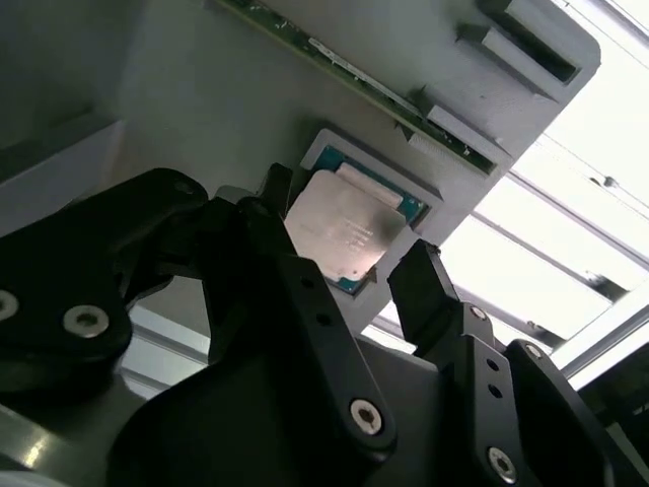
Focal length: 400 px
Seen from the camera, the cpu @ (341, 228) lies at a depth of 16.4 centimeters.
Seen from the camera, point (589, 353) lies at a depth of 22.2 centimeters.
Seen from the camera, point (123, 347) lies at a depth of 6.0 centimeters.
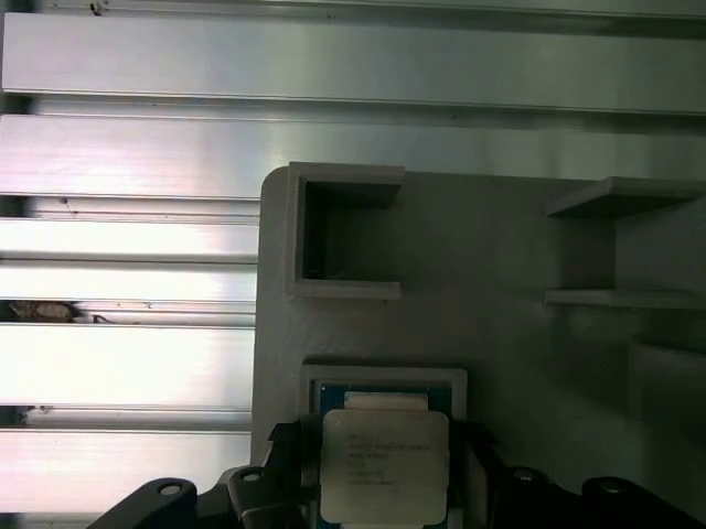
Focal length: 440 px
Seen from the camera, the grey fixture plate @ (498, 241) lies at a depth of 16.4 centimeters.
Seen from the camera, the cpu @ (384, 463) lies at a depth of 14.4 centimeters.
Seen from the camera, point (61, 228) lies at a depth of 16.6 centimeters.
